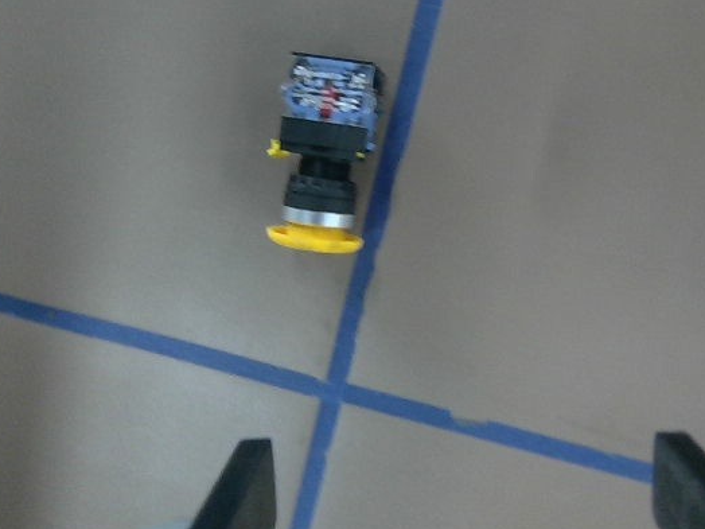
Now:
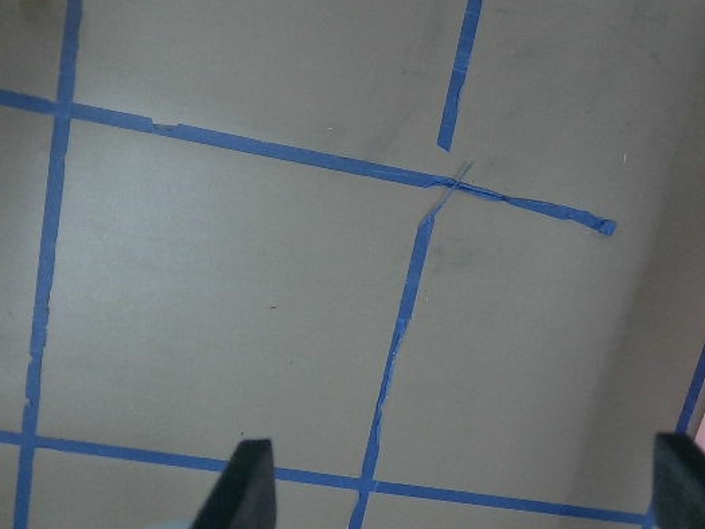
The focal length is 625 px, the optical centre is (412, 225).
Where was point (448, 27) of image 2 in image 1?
out of view
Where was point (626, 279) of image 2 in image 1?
out of view
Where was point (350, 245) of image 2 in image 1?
out of view
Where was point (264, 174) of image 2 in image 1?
[605, 498]
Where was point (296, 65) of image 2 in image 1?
[672, 350]
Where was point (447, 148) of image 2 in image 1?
out of view
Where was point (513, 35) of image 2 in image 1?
out of view
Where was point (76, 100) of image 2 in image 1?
[353, 382]
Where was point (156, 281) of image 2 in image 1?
out of view
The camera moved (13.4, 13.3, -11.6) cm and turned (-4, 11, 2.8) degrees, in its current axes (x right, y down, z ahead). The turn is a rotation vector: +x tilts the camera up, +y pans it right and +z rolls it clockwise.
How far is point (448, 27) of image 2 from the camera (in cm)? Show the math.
In image 1: out of view, so can't triangulate
Depth ≈ 40.7 cm
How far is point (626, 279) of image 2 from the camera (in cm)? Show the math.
In image 1: out of view, so can't triangulate
Depth ≈ 46.0 cm
